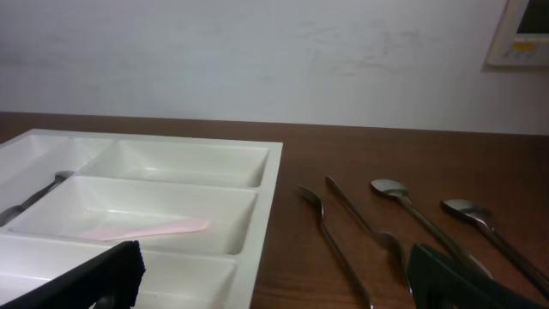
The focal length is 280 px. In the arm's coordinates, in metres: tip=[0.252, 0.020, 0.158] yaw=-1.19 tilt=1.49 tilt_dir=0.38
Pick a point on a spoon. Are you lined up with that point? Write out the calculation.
Spoon: at (391, 189)
Spot straight below the gripper: below the picture
Offset right in the picture ≈ 0.173 m
Offset up in the picture ≈ 0.262 m
Picture right, in the arm's axes = (cos(yaw), sin(yaw)) = (cos(-1.19), sin(-1.19)) = (0.372, -0.928)
Picture up, in the arm's axes = (-sin(yaw), cos(yaw)) = (0.928, 0.372)
Move = offset right * picture right + offset up * picture up = 0.173 * (0.372, -0.928) + 0.262 * (0.928, 0.372) = (0.307, -0.063) m
Target = tip + move = (0.252, 0.020) + (0.307, -0.063) = (0.559, -0.043) m
Distance to move = sqrt(0.307^2 + (-0.063)^2) = 0.313 m
Lined up (within 0.02 m)? 0.313 >= 0.02, so no
